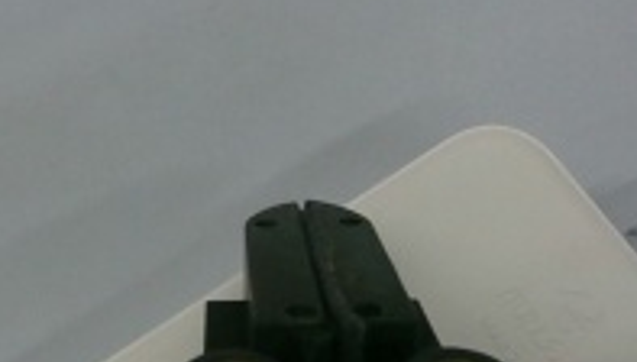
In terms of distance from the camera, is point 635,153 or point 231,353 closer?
point 231,353

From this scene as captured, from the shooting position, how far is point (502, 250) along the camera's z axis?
117mm

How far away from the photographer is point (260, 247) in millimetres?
95

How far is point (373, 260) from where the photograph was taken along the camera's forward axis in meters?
0.091

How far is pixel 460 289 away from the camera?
0.377 ft

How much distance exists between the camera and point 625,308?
113 mm

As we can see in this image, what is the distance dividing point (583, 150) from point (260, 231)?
83mm

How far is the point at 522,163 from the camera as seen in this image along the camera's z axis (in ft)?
0.400

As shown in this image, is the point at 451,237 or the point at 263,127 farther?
the point at 263,127

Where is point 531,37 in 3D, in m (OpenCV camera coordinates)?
(0.046, -0.031, 0.161)

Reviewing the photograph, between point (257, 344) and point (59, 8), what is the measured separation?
4.84 inches

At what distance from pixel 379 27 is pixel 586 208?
66 mm

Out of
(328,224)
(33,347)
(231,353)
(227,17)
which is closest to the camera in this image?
(231,353)

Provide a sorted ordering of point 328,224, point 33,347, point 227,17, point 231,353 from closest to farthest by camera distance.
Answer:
point 231,353, point 328,224, point 33,347, point 227,17

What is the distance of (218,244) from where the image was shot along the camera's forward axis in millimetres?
149

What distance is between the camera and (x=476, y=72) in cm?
15.9

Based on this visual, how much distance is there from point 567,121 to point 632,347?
5.8 centimetres

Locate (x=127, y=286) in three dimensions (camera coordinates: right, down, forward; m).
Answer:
(-0.041, 0.023, 0.147)

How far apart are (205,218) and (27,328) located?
45mm

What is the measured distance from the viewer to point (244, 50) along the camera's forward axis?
0.536 feet

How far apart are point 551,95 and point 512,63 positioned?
0.011 metres

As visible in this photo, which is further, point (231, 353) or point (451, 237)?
point (451, 237)

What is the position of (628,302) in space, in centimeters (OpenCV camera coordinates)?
(4.8, 1.9, 11.4)
